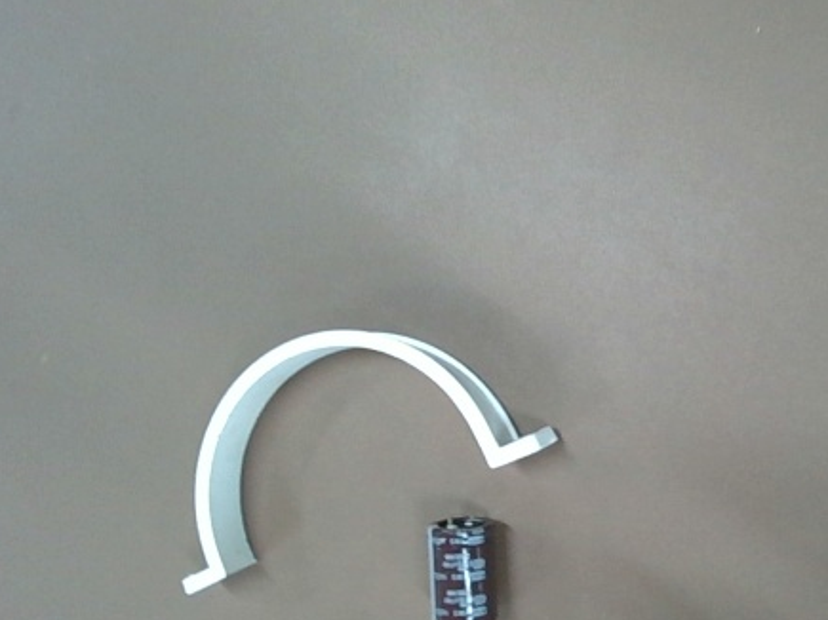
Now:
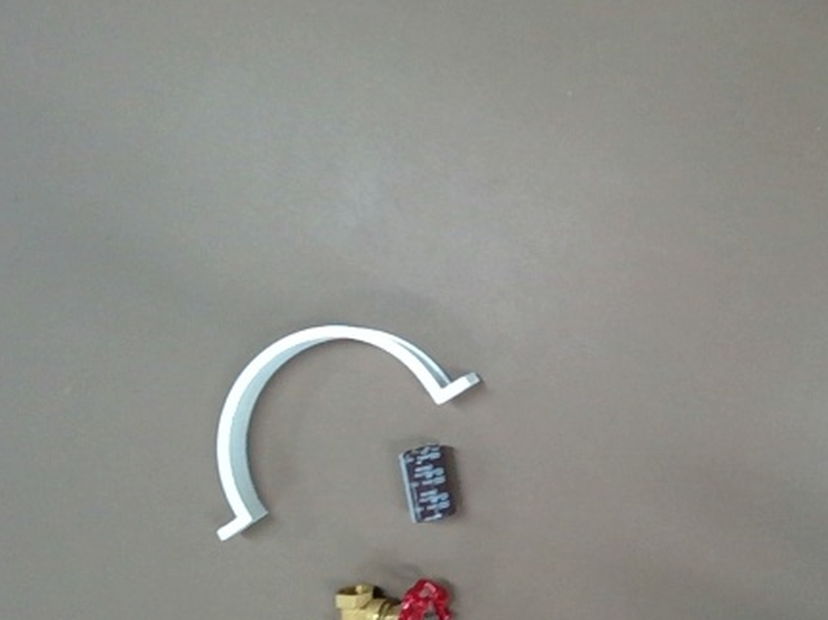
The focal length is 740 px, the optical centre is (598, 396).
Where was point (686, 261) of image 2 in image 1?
out of view
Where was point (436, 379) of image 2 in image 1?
[496, 432]
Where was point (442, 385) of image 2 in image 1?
[503, 441]
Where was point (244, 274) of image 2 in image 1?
[268, 240]
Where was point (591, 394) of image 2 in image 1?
[716, 487]
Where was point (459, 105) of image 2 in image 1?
[590, 33]
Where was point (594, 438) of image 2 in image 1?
[711, 551]
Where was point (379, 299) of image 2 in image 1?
[437, 300]
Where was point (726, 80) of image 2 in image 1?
out of view
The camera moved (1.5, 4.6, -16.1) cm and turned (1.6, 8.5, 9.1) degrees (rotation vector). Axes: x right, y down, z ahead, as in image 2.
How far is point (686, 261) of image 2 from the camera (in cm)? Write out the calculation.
In image 1: out of view, so can't triangulate
Depth by eye ≈ 48.8 cm
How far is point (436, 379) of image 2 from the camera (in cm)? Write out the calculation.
In image 1: (496, 432)
Lens distortion: small
Without the rotation = (496, 432) rotated by (-1.6, -8.5, -9.1) degrees = (390, 479)
Disparity in y = 479 - 379 = 100 px
Pixels from centre = 479 - 396 = 83 px
Depth = (focal length × move down - pixels from centre × move ahead) / disparity = (740 × 4.6 - 83 × (-16.1)) / 100 = (3404 - (-1336.3)) / 100 = 4740.3 / 100 = 47.4 cm
